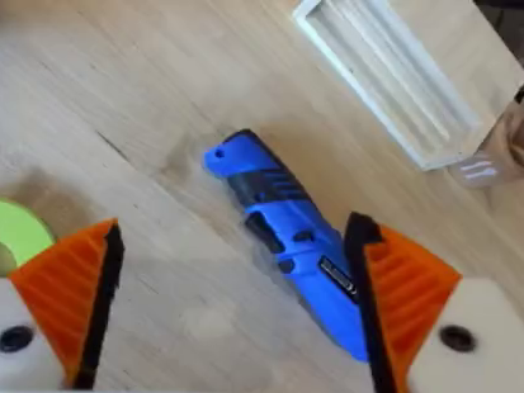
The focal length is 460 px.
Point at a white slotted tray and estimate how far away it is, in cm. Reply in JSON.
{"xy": [397, 76], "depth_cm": 41.4}
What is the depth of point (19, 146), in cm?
32.1
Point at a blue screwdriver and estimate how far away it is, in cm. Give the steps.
Pixel: (289, 235)
Edge pixels: (277, 264), (330, 225)
Size in pixels = √((330 - 277)² + (264 - 225)²) = 66 px
Actual size ≈ 5.0 cm
Depth = focal length · actual size / size in pixels = 460 · 5.0 / 66 = 34.8 cm
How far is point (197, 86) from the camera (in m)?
0.38
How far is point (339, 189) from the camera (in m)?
0.41
